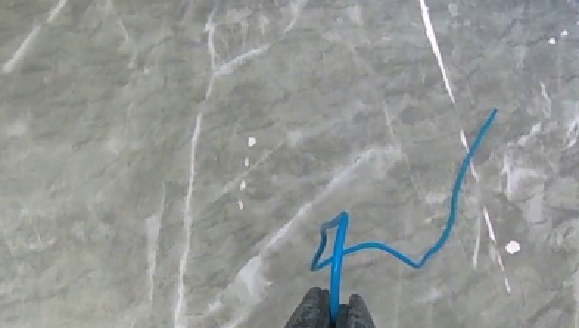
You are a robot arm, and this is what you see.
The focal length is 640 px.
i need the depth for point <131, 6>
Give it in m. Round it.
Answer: 0.30
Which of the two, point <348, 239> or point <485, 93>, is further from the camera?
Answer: point <485, 93>
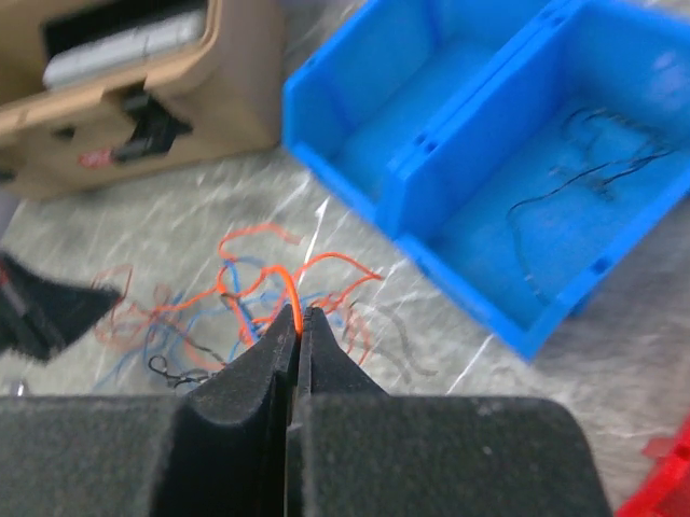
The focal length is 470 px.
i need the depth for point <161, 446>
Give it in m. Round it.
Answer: 0.03
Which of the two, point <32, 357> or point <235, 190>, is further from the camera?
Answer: point <235, 190>
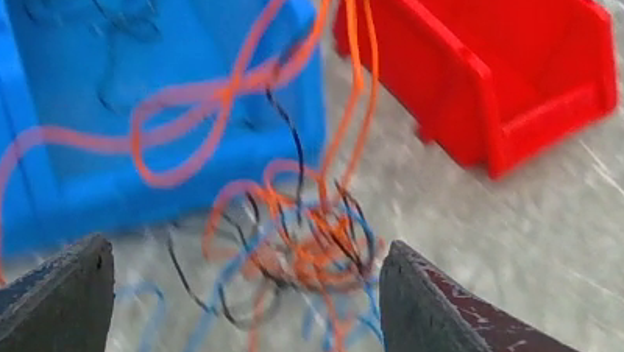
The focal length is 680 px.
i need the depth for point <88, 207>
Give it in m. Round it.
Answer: 0.32
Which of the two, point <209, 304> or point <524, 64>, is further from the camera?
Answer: point <524, 64>
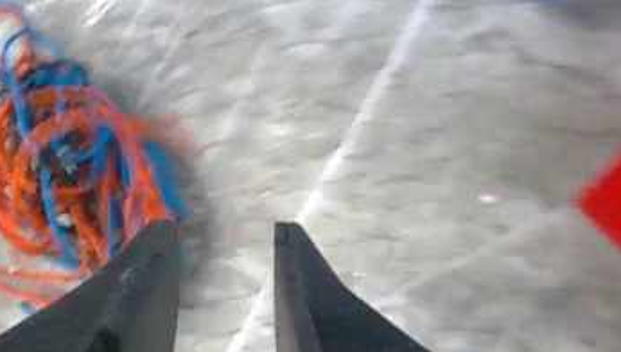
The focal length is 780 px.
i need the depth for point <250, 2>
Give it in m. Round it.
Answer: 0.28
